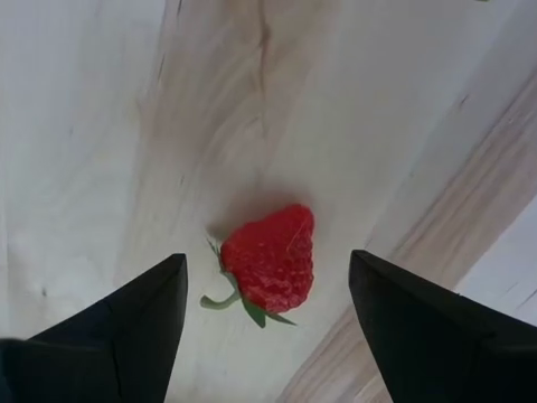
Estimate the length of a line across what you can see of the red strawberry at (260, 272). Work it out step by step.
Real size ≈ 3.4 cm
Opposite edges: (251, 315), (274, 213)
Size in pixels = √((274 − 251)² + (315 − 213)²) = 105 px
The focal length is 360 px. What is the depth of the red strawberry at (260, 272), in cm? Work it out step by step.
Distance = focal length × real size ÷ size in pixels = 360 × 3.4 ÷ 105 = 11.7 cm
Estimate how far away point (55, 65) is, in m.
0.107
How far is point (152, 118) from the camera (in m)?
0.114
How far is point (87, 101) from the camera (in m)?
0.112
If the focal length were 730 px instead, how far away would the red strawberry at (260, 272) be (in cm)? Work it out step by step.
Distance = focal length × real size ÷ size in pixels = 730 × 3.4 ÷ 105 = 23.6 cm
